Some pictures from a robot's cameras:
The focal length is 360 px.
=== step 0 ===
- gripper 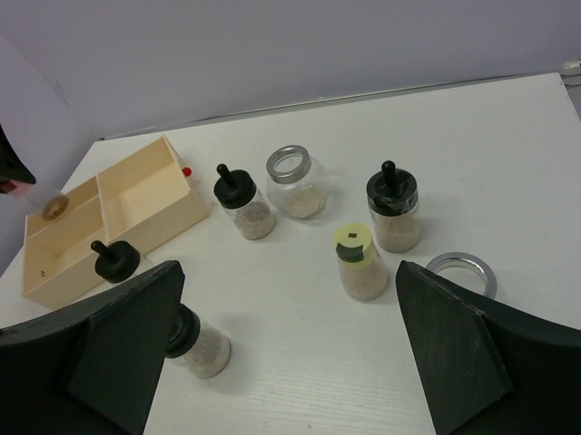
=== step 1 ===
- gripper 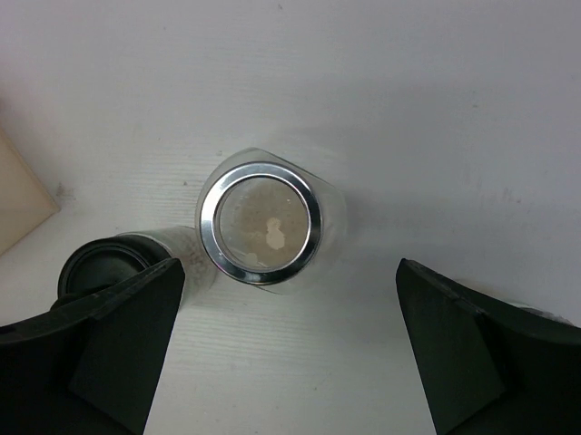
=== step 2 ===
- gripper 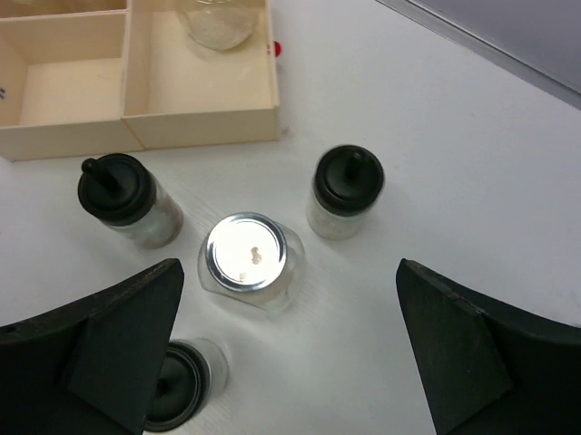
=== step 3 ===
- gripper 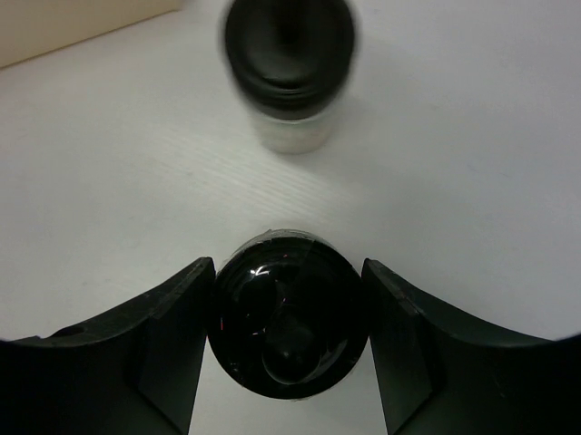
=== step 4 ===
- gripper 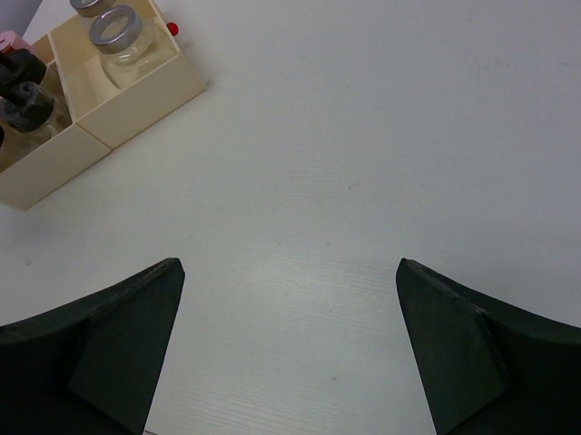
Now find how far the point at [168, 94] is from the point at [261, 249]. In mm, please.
261 millimeters.
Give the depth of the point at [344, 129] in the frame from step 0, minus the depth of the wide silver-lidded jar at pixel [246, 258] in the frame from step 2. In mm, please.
410 millimeters.
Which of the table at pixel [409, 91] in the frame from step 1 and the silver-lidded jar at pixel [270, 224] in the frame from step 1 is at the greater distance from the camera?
The table.
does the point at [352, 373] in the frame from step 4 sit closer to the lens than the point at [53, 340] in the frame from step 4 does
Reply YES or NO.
NO.
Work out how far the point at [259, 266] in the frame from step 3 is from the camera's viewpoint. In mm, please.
124 millimeters.
